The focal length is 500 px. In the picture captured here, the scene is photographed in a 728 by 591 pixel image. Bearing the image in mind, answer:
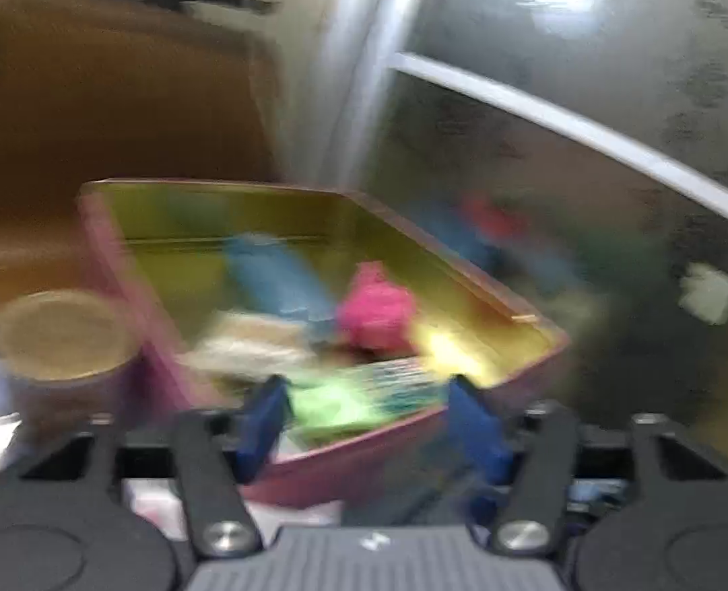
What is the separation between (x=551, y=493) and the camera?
0.069m

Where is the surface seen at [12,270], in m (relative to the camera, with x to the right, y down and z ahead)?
(-0.287, -0.016, 0.332)

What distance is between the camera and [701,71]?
37.3cm

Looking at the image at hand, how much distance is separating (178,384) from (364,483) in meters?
0.115

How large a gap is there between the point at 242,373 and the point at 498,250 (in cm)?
37.6

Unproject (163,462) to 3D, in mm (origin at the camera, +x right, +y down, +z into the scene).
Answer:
(-39, 33, 87)

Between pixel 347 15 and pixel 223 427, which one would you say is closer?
pixel 223 427

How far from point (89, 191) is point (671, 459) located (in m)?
0.399

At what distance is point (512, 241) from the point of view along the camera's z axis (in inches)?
21.43

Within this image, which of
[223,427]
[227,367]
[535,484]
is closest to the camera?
[535,484]

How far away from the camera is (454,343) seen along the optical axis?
446 millimetres

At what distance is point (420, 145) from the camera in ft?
1.933

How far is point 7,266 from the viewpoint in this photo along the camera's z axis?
333mm

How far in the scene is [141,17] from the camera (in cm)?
36.9

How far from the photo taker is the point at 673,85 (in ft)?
1.295

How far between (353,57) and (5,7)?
0.425 m

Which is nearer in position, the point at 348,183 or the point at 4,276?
the point at 4,276

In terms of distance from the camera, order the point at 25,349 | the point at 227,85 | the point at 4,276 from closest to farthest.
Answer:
1. the point at 25,349
2. the point at 4,276
3. the point at 227,85

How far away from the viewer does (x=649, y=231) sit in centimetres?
44.7

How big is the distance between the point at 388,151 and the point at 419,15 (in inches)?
7.20

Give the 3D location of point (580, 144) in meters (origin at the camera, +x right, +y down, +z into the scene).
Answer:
(0.227, -0.156, 0.470)

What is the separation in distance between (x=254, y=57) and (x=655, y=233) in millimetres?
455
